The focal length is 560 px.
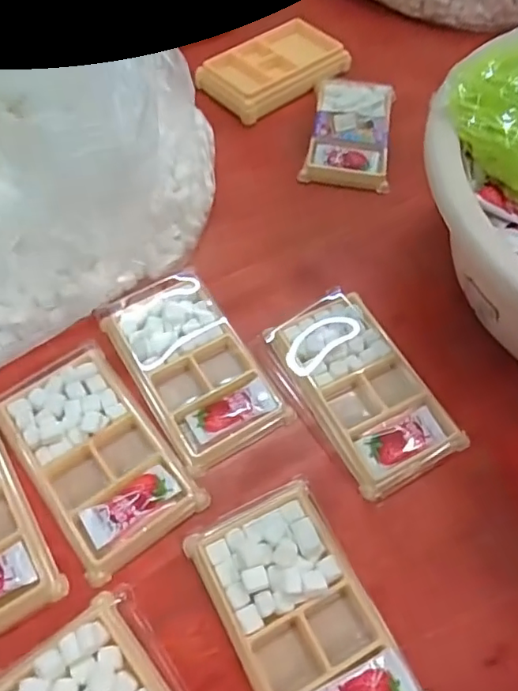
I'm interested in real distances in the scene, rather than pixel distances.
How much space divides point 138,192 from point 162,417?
14.4cm

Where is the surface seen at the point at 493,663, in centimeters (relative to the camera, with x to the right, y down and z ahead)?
(12.7, 17.3, 30.4)

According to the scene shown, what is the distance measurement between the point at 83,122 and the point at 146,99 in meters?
0.042

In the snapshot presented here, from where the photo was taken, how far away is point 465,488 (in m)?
0.355

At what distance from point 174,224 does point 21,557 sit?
0.255 meters

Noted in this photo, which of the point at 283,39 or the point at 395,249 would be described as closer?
the point at 395,249

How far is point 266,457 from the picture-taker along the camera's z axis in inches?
14.07

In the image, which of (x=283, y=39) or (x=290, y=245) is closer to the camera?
(x=290, y=245)

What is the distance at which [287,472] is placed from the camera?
35.3 centimetres

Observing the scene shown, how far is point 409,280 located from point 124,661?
314 mm

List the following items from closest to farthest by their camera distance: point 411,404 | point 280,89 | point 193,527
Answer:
point 193,527 → point 411,404 → point 280,89

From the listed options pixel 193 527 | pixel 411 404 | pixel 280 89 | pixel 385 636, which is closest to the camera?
pixel 385 636

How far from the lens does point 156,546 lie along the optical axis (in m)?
0.327

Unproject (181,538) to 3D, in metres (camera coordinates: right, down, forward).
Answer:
(-0.046, 0.114, 0.330)

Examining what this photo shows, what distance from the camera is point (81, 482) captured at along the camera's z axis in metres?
0.348

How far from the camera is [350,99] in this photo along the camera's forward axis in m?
0.528

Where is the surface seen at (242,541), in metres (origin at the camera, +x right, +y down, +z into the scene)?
(-0.009, 0.112, 0.321)

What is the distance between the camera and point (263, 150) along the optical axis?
1.677 ft

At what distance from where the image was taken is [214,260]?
0.433 meters

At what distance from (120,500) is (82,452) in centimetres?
4.3

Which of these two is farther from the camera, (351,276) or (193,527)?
(351,276)

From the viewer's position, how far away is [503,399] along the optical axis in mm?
378

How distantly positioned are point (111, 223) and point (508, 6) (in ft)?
1.696
